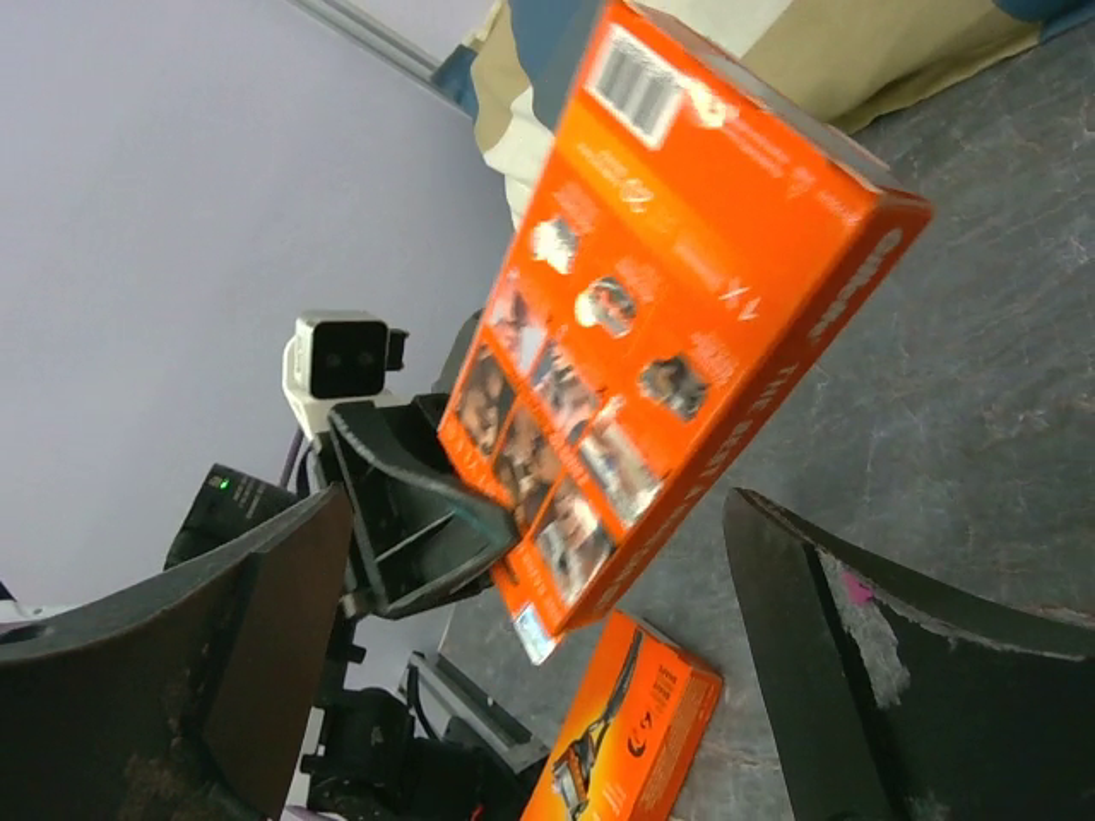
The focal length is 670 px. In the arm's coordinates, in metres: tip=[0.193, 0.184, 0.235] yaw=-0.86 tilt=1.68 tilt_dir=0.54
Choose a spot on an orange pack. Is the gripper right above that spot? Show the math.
Orange pack: pixel (709, 231)
Where the gripper would land: right of the image
Offset right in the image ≈ 0.060 m, ignoring height (the point only appears left of the landing spot because of the viewpoint)
Offset up in the image ≈ 0.042 m
Image right, in the arm's axes = (cos(yaw), sin(yaw)) = (cos(-0.86), sin(-0.86)) = (0.652, -0.758)
Image up, in the arm's axes = (-sin(yaw), cos(yaw)) = (0.758, 0.652)
Move = offset right × image right + offset up × image up = 0.060 × (0.652, -0.758) + 0.042 × (0.758, 0.652) = (0.071, -0.018) m
Target = tip + move = (0.193, 0.184) + (0.071, -0.018) = (0.264, 0.166) m
Length of the move = √(0.071² + (-0.018)²) = 0.073 m
Lined up (within 0.02 m)? 0.073 ≥ 0.02, so no
